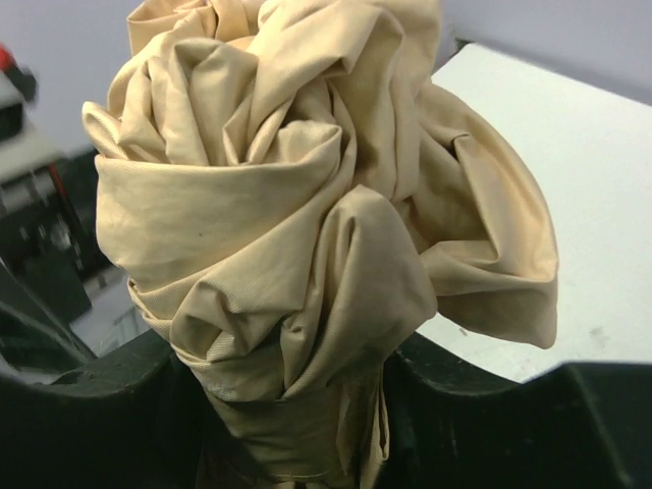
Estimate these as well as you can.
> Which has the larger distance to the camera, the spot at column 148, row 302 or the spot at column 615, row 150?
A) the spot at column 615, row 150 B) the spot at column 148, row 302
A
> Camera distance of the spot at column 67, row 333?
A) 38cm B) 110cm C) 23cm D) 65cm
C
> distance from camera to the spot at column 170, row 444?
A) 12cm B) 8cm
B
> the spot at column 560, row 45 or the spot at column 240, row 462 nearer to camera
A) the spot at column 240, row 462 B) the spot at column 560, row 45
A
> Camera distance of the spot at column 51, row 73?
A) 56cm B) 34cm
A
